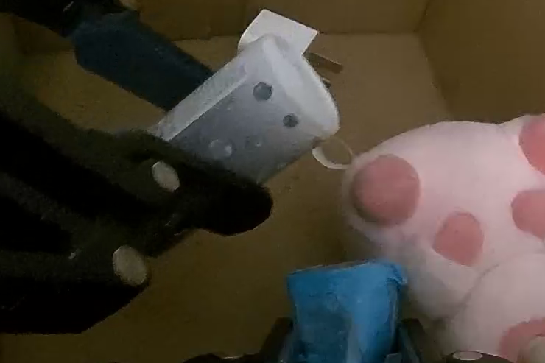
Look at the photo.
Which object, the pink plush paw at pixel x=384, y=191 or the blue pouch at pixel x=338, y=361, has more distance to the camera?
The pink plush paw.
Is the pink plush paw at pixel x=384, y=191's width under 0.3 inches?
No.
